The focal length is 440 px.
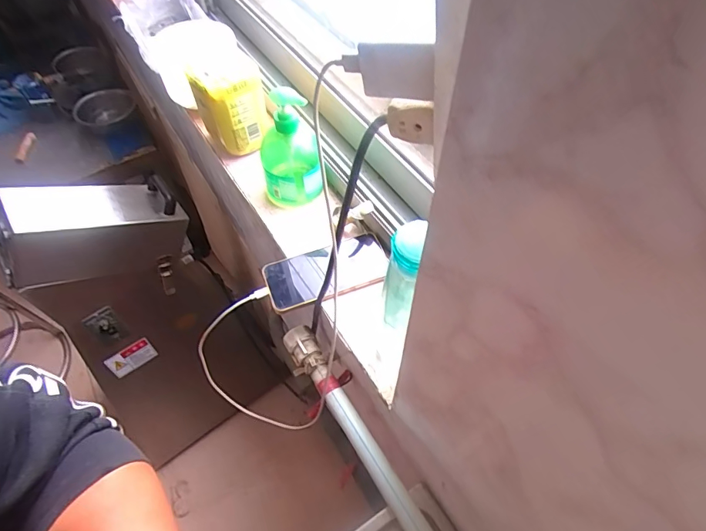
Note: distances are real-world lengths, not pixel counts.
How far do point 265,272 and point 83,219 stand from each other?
1.440 ft

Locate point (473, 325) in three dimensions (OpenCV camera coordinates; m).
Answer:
(0.058, 0.029, 0.212)

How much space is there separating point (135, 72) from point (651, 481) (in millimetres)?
1459

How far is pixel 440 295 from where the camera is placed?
0.226 meters

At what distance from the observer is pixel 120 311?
949mm

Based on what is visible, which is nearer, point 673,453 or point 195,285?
point 673,453

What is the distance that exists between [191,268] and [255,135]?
0.540 meters

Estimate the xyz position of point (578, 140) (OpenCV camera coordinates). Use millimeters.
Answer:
(58, -32, 113)

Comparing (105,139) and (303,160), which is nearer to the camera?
(303,160)

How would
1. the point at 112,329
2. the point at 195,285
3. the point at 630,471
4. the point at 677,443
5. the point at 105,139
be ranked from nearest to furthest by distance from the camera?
1. the point at 677,443
2. the point at 630,471
3. the point at 112,329
4. the point at 195,285
5. the point at 105,139

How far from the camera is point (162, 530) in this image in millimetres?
271

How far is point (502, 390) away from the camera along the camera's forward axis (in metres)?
0.220

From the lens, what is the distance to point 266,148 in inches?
23.88

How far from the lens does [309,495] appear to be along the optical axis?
1.261 m

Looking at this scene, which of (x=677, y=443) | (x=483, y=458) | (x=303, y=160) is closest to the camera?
(x=677, y=443)

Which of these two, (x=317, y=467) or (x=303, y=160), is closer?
(x=303, y=160)

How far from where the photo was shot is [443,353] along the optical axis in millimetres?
259

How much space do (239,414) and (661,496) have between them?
1.317 metres

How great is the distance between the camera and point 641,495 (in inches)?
6.51

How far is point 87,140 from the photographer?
1.268m

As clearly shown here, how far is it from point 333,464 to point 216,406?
1.252ft

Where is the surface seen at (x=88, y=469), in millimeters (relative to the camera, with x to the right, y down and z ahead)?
(-180, 138, 299)

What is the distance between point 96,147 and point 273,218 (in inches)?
36.63
